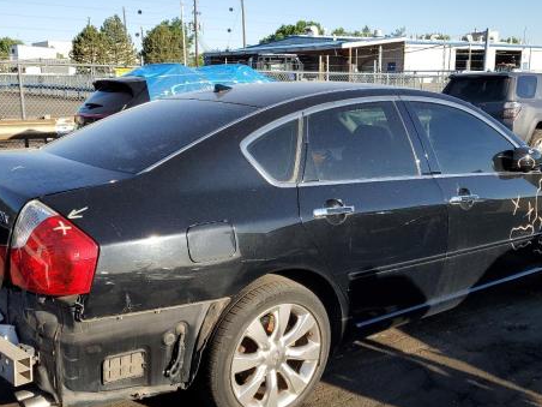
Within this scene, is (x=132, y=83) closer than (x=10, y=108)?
Yes

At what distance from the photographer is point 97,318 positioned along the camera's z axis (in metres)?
2.62

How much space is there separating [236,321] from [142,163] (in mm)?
883

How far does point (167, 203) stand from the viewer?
282 cm

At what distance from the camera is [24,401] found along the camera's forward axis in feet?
8.94

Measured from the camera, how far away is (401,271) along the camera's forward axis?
3.66 metres

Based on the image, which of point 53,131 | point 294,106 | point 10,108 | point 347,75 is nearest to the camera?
point 294,106

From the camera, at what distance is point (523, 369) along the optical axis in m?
3.79

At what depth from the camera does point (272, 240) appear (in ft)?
9.95

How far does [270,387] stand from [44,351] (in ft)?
3.66

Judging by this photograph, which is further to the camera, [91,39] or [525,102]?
[91,39]

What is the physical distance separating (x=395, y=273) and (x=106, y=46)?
5227cm

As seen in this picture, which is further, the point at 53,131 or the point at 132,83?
the point at 53,131

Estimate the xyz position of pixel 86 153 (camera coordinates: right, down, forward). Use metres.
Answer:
(-1.00, -0.27, 3.42)

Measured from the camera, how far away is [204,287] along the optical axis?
2.81 meters

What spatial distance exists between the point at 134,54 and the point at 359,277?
59164mm

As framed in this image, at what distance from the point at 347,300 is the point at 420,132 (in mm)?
1244

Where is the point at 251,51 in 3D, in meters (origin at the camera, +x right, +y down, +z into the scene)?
(-1.27, -9.86, 40.62)

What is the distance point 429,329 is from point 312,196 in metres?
1.72

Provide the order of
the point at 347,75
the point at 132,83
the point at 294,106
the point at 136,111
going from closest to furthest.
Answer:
1. the point at 294,106
2. the point at 136,111
3. the point at 132,83
4. the point at 347,75

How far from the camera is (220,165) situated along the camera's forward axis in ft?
10.1

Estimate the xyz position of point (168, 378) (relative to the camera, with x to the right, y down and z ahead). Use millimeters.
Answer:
(-465, 795, 2827)

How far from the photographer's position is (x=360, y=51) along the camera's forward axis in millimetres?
38377
